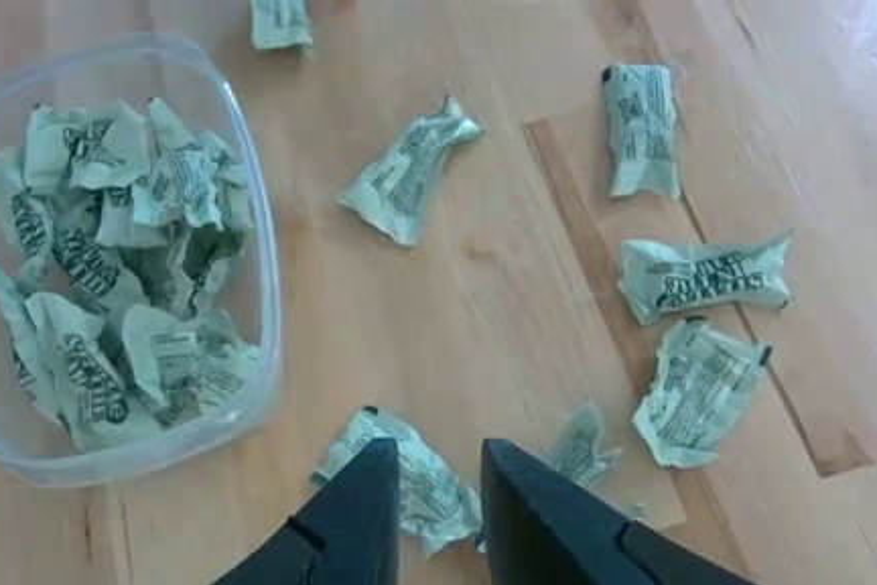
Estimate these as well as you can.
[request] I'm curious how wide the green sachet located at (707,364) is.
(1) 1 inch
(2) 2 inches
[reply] 1
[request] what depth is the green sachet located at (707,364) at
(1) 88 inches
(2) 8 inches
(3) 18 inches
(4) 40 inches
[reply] 2
